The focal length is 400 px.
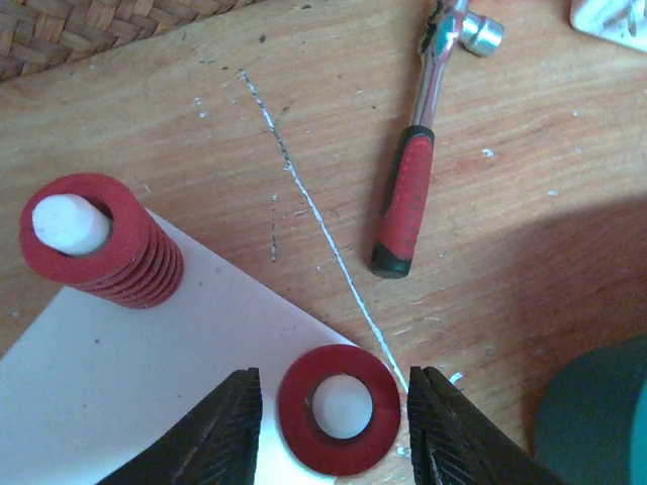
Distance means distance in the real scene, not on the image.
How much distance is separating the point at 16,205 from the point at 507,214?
0.218 m

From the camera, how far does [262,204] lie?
6.92 inches

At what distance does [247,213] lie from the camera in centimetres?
17.4

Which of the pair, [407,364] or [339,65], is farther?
[339,65]

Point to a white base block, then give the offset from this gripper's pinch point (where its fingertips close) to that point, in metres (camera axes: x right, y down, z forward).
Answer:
(122, 375), offset (-0.074, 0.012, 0.042)

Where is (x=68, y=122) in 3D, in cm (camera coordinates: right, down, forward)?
(-11.9, -5.7, 17.7)

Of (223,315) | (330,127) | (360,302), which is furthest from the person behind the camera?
(330,127)

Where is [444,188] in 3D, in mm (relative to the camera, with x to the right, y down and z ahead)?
(54, -28, 187)

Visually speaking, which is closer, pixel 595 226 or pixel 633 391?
pixel 633 391

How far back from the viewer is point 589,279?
182 mm

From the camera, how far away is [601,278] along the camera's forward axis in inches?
7.19

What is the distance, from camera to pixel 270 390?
0.141m

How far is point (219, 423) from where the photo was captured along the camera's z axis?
68 mm

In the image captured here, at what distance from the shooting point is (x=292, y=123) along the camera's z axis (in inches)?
7.40

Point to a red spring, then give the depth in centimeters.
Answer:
(96, 248), 9.8 centimeters

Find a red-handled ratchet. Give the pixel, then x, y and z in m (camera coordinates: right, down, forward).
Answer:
(414, 172), at (0.035, -0.031, 0.165)

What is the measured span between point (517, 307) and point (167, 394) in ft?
0.484

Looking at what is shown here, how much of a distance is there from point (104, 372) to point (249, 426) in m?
0.078

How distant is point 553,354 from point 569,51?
0.167m

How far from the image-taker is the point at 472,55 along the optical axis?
210 millimetres
